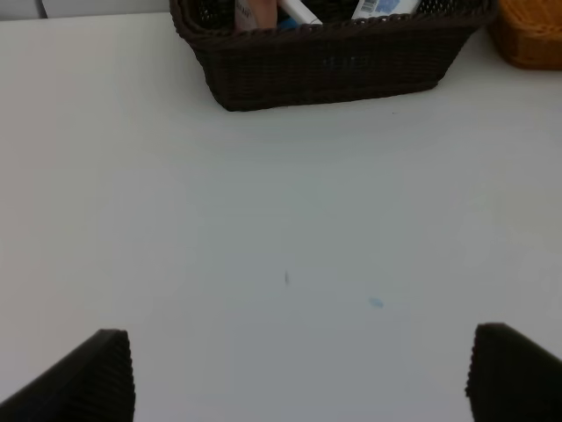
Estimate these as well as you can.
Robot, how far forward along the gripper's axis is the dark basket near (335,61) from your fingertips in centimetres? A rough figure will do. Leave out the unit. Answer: 37
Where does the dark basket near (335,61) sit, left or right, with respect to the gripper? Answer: right
